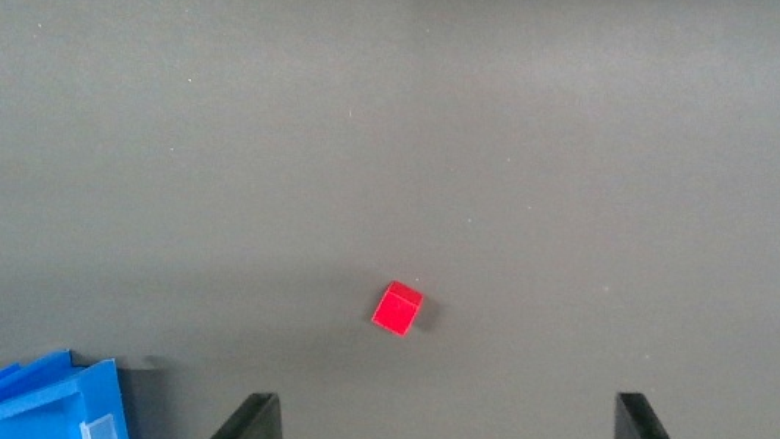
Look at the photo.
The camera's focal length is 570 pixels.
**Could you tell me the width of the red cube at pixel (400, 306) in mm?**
37mm

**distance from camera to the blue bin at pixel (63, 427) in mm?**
590mm

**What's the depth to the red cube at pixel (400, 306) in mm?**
551mm

